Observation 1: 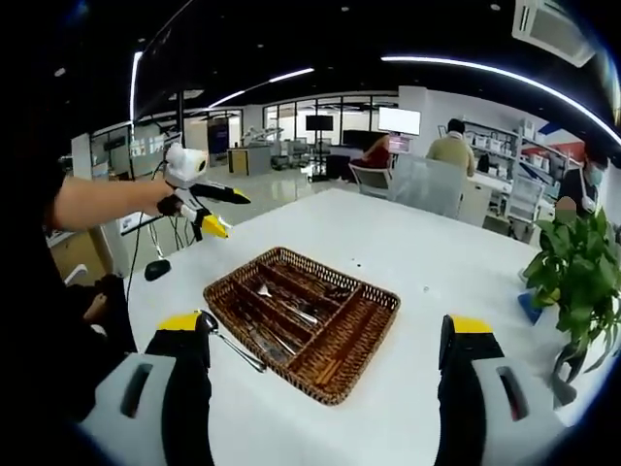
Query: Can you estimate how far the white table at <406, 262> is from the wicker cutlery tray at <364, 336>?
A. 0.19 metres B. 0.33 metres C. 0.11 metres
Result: B
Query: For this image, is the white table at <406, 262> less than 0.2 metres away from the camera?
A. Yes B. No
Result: B
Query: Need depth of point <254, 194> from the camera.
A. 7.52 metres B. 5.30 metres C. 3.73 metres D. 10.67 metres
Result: C
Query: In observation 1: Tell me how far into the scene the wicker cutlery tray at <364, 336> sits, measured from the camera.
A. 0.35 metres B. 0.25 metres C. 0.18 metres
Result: A
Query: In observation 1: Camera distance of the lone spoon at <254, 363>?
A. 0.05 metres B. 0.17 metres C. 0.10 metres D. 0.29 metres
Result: D
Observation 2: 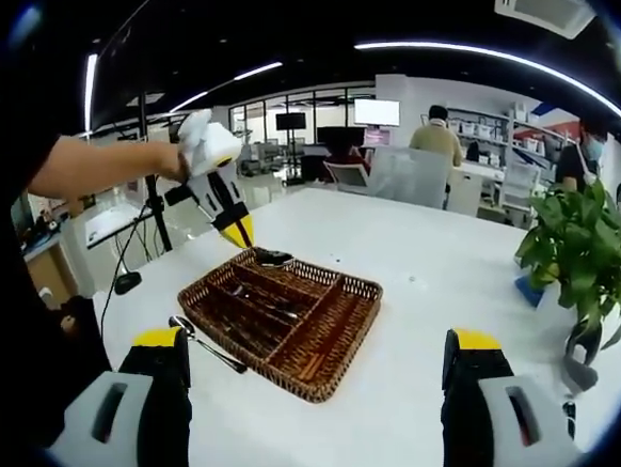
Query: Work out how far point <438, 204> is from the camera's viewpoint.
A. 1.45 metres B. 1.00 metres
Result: B
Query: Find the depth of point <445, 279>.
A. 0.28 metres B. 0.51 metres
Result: B
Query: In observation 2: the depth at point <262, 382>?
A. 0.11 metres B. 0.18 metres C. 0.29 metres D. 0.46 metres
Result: C
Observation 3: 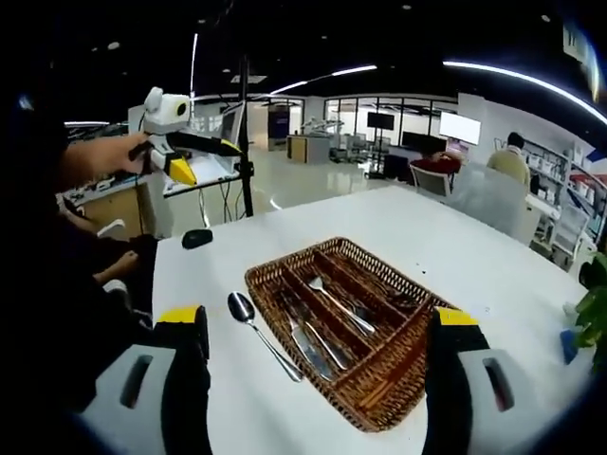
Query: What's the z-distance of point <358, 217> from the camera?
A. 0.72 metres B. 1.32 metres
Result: A
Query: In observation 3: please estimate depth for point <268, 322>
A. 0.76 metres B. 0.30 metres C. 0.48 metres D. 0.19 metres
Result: B
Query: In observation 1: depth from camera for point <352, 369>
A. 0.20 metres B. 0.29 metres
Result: B
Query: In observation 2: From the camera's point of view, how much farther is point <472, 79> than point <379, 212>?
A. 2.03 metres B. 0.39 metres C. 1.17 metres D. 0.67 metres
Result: A
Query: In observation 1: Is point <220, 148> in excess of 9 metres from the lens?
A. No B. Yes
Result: A
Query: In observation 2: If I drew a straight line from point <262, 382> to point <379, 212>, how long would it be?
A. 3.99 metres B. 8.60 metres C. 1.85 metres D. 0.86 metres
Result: D
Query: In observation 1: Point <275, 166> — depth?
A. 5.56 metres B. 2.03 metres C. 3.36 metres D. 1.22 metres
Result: A
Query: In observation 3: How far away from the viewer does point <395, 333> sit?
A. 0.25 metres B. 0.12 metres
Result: A
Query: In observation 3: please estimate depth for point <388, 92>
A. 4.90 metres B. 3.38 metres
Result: A
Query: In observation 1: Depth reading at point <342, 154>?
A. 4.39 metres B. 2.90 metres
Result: A
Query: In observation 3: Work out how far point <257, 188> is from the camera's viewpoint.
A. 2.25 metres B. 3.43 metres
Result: B
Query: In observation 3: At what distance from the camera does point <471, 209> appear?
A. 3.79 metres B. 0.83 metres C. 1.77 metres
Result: B
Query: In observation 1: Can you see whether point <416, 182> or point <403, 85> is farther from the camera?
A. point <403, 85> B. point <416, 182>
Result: A
